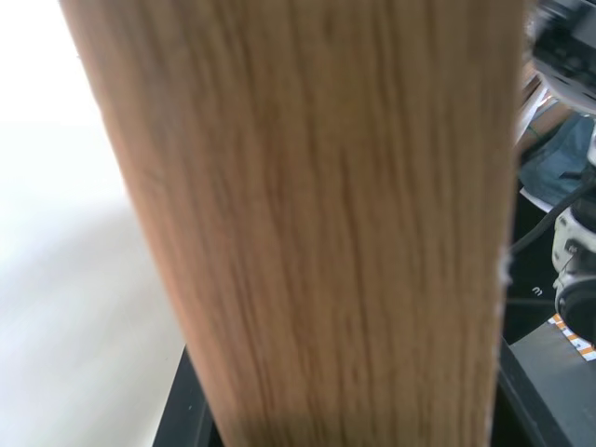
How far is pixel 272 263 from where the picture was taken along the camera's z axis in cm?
5.4

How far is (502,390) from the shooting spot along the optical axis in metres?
0.068

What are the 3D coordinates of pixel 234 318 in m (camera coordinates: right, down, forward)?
(-0.010, 0.015, 0.058)

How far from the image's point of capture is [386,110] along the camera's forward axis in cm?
4.5

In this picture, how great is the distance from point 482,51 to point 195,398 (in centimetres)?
7.3

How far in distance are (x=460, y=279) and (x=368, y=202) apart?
19 mm

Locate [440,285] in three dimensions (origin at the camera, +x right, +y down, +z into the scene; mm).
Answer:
(21, 9, 55)

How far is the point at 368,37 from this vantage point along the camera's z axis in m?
0.043

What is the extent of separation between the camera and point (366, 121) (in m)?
0.046

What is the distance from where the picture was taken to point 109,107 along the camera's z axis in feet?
0.153

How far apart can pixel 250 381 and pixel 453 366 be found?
0.034m

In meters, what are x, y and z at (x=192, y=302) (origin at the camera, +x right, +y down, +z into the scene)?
(-0.016, 0.012, 0.057)

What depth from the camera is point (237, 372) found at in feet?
0.202

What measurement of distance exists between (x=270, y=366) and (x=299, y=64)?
0.152 ft

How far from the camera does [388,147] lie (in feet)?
0.154

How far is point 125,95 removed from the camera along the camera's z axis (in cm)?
4.6

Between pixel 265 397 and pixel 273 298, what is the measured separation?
0.020m
